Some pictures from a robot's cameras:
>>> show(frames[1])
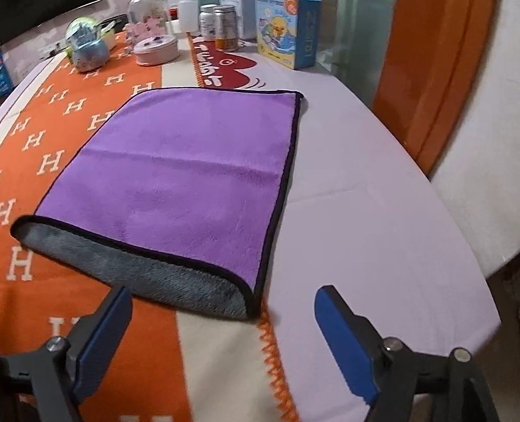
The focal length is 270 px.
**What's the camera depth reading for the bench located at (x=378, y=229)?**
270 mm.

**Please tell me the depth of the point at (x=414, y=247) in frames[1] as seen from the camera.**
257 mm.

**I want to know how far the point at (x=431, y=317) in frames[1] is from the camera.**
210 mm.

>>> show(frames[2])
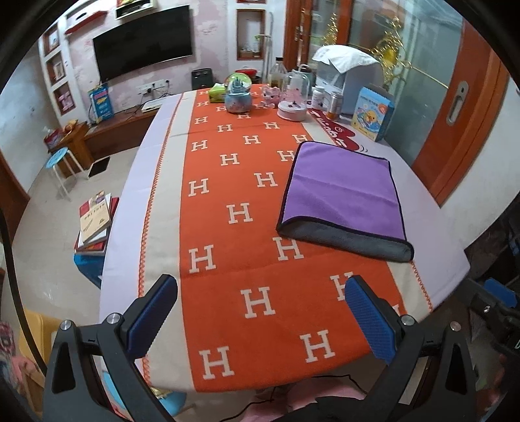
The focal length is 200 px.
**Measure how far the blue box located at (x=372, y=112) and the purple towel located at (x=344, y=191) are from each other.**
390 mm.

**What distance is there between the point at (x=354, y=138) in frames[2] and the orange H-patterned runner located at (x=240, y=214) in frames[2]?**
500 mm.

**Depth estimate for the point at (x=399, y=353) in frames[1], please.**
69 mm.

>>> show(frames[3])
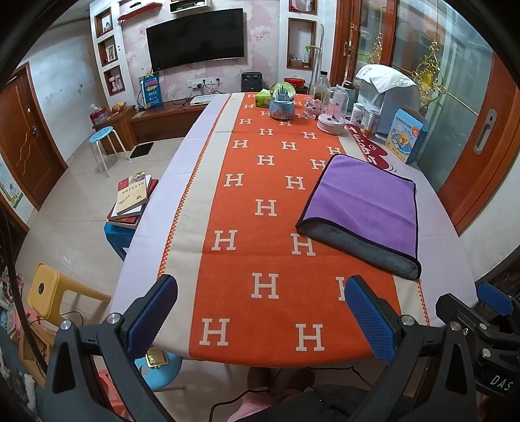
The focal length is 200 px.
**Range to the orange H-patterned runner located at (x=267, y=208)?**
435 mm.

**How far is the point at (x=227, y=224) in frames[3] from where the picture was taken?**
410 mm.

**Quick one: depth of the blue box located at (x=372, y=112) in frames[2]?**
545 mm.

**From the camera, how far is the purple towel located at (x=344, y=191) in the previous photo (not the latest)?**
430 mm.

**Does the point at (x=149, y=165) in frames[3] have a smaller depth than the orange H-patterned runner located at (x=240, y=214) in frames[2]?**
Nope.

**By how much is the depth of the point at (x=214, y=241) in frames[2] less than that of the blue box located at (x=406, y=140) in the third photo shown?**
178 mm.

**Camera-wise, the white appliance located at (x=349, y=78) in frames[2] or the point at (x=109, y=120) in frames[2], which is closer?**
The white appliance located at (x=349, y=78) in frames[2].

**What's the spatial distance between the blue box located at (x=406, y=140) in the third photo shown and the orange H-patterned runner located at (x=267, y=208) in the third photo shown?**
584 mm.

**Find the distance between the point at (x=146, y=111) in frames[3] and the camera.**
1952 mm.

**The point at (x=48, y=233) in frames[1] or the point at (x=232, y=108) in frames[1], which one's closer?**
The point at (x=48, y=233) in frames[1].

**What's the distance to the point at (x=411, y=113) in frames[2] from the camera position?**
559 mm.

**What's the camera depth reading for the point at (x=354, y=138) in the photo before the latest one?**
597 mm.

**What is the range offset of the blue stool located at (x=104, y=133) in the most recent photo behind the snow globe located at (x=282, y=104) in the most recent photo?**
818 mm.

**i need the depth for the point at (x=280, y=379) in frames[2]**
218 mm.

